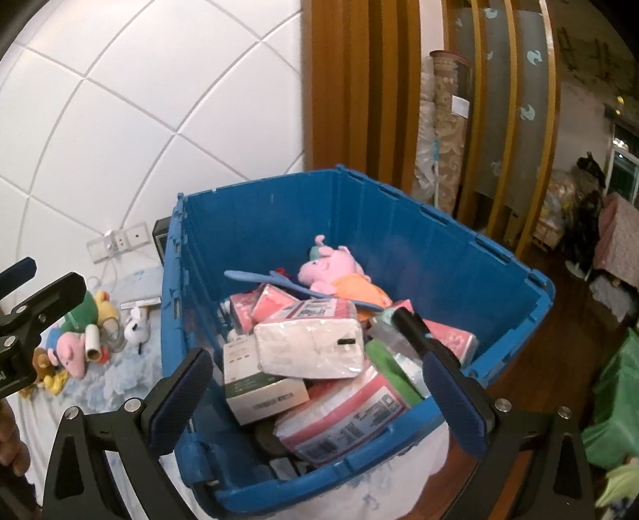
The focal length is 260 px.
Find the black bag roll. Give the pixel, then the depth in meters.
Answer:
[410,324], 0.375 meters

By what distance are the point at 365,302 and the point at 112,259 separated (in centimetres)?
85.4

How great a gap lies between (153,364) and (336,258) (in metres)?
0.490

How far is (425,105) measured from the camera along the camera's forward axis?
3.043ft

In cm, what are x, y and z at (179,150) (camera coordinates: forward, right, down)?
(69.1, -44.8, -36.3)

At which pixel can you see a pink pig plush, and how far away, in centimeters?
(331, 262), 51.9 centimeters

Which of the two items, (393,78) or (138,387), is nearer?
(138,387)

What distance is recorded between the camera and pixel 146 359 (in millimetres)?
480

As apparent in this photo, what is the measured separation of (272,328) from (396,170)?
0.978 meters

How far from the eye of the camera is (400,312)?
0.404m

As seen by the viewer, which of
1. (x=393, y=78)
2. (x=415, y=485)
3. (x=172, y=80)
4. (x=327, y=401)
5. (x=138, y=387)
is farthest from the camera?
(x=393, y=78)

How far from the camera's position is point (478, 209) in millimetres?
1306

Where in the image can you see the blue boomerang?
(256, 277)

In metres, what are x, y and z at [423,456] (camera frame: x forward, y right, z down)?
(0.315, 0.179, 0.329)

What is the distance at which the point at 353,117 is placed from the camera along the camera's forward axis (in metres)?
0.784

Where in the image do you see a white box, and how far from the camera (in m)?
(261,387), 0.208 m

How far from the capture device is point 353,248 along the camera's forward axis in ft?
2.049

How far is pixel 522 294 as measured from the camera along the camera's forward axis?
0.257 m

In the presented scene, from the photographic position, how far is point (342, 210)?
633mm

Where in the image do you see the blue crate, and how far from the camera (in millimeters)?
(504, 256), 283 millimeters

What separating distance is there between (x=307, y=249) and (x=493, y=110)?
122.1 cm
